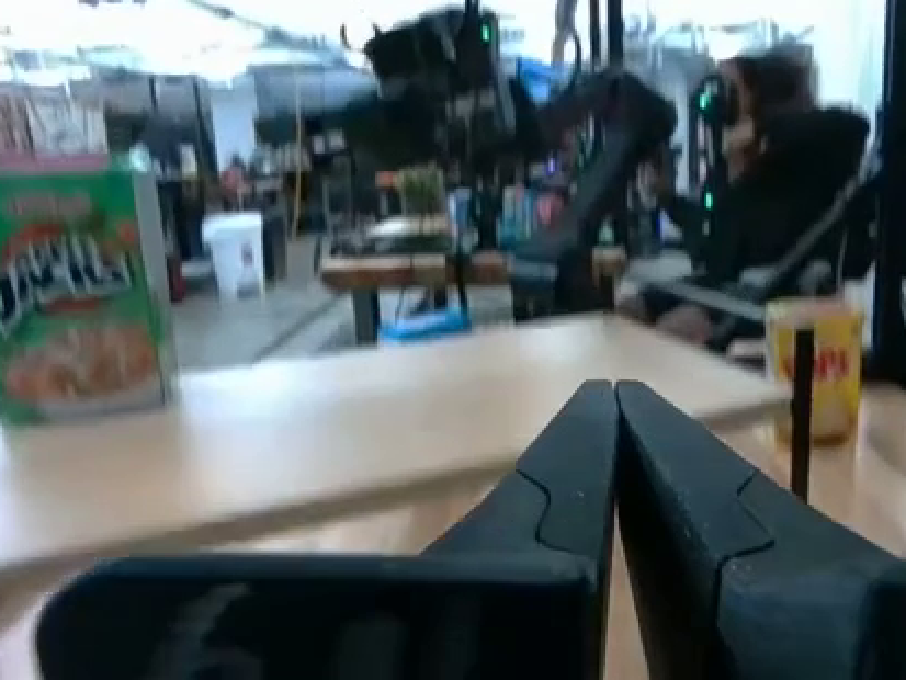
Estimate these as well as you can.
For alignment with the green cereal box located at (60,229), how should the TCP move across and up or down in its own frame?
It's 245 millimetres to the left and 31 millimetres down in the gripper's frame.
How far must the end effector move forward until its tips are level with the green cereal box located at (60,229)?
Estimated 225 millimetres.
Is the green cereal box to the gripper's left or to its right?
Pretty sure it's left.
